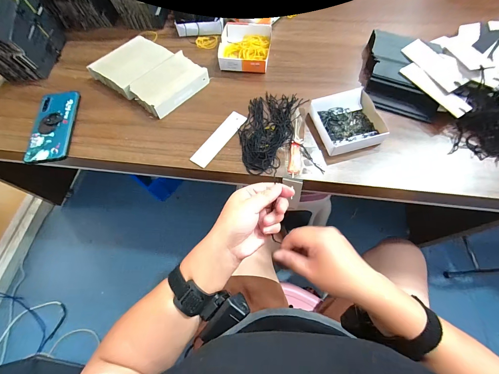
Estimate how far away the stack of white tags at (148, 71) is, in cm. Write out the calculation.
Edges: (87, 66), (209, 81)
Real size across the view ≈ 24.9 cm
Size in pixels = √((209 − 87)² + (81 − 66)²) = 123 px
Focal length ≈ 240 px
Distance = focal length × real size ÷ size in pixels = 240 × 24.9 ÷ 123 = 48.6 cm
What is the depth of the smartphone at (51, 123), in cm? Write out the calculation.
Edges: (61, 92), (43, 162)
Real size across the view ≈ 13.7 cm
Size in pixels = √((61 − 43)² + (162 − 92)²) = 72 px
Distance = focal length × real size ÷ size in pixels = 240 × 13.7 ÷ 72 = 45.7 cm
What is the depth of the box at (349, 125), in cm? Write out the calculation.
Edges: (316, 129), (378, 113)
Real size across the view ≈ 11.2 cm
Size in pixels = √((378 − 316)² + (129 − 113)²) = 64 px
Distance = focal length × real size ÷ size in pixels = 240 × 11.2 ÷ 64 = 42.0 cm
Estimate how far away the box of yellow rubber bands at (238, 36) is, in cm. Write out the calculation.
Edges: (218, 48), (270, 48)
Real size across the view ≈ 11.0 cm
Size in pixels = 270 − 218 = 52 px
Distance = focal length × real size ÷ size in pixels = 240 × 11.0 ÷ 52 = 50.8 cm
